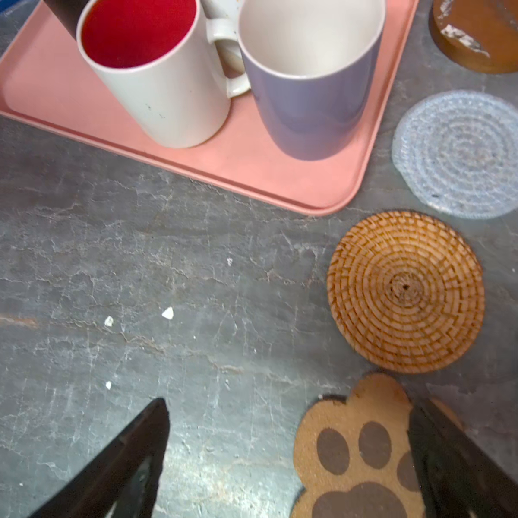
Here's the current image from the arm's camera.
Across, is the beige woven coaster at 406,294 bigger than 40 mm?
Yes
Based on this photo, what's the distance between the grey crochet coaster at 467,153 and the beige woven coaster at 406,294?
~114 mm
